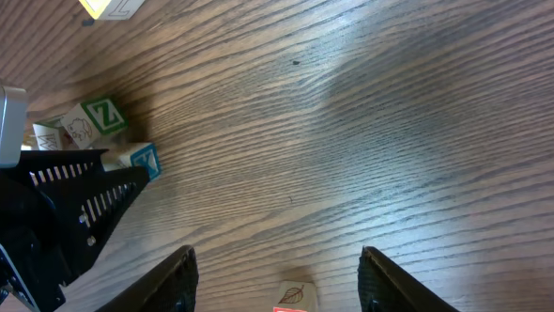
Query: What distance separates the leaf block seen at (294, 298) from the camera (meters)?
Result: The depth is 0.257 meters.
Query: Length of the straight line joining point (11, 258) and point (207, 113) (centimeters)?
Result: Somewhere around 14.0 centimeters.
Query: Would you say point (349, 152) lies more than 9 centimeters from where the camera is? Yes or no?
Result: yes
